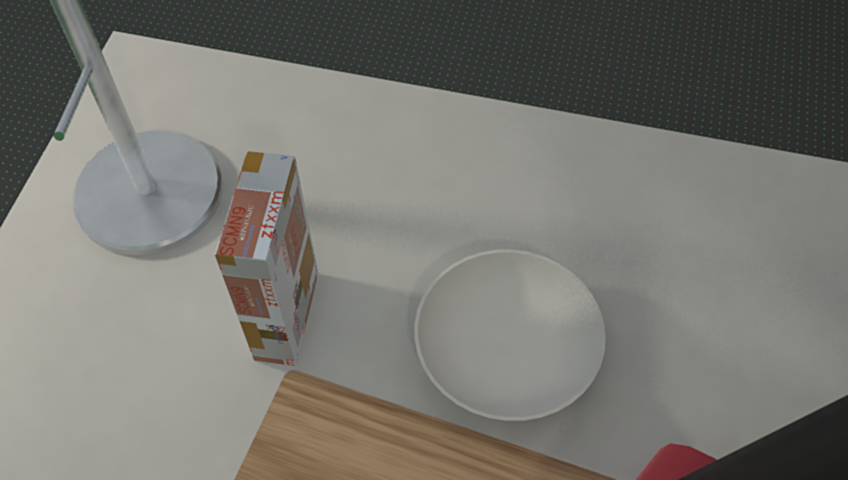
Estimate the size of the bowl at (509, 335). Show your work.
True size ≈ 15.7 cm
Opposite edges: (415, 335), (605, 335)
Size in the image = 605 - 415 = 190 px
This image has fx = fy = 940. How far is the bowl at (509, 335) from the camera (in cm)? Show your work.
Depth = focal length * true size / size in the image = 940 * 15.7 / 190 = 77.7 cm
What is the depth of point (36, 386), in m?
0.80
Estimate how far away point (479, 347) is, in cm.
80.9
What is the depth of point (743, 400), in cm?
78.6
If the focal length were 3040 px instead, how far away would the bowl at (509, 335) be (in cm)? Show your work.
Depth = focal length * true size / size in the image = 3040 * 15.7 / 190 = 251.2 cm
